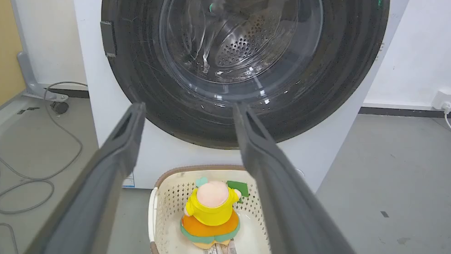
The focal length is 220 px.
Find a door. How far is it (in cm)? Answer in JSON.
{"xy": [351, 51], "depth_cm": 40.1}
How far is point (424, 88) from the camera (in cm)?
105.4
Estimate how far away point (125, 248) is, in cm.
53.8
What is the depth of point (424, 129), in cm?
102.1
